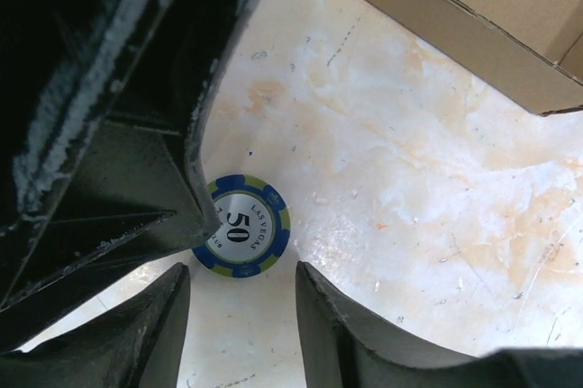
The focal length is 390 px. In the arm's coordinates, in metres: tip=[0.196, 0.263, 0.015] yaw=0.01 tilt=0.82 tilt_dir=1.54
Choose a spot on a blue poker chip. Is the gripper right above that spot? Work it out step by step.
Blue poker chip: pixel (244, 248)
Going straight down, the gripper lands at: (241, 263)
Offset right in the image ≈ 0.002 m
Offset up in the image ≈ 0.006 m
Image right, in the arm's axes = (cos(yaw), sin(yaw)) = (cos(0.01), sin(0.01)) = (1.000, 0.010)
Image up, in the arm's axes = (-sin(yaw), cos(yaw)) = (-0.010, 1.000)
Move = offset right * image right + offset up * image up = 0.002 * (1.000, 0.010) + 0.006 * (-0.010, 1.000) = (0.002, 0.006) m
Target = tip + move = (0.196, 0.263) + (0.002, 0.006) = (0.198, 0.269) m
Distance to move = sqrt(0.002^2 + 0.006^2) = 0.006 m
Lined up (within 0.02 m)? 0.006 < 0.02, so yes
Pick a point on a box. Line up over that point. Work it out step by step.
Box: pixel (544, 42)
Going straight down, the gripper lands at: (241, 263)
Offset right in the image ≈ 0.117 m
Offset up in the image ≈ 0.087 m
Image right, in the arm's axes = (cos(yaw), sin(yaw)) = (cos(0.01), sin(0.01)) = (1.000, 0.010)
Image up, in the arm's axes = (-sin(yaw), cos(yaw)) = (-0.010, 1.000)
Move = offset right * image right + offset up * image up = 0.117 * (1.000, 0.010) + 0.087 * (-0.010, 1.000) = (0.116, 0.088) m
Target = tip + move = (0.196, 0.263) + (0.116, 0.088) = (0.312, 0.351) m
Distance to move = sqrt(0.116^2 + 0.088^2) = 0.146 m
Lined up to begin with (within 0.02 m)? 0.146 >= 0.02, so no
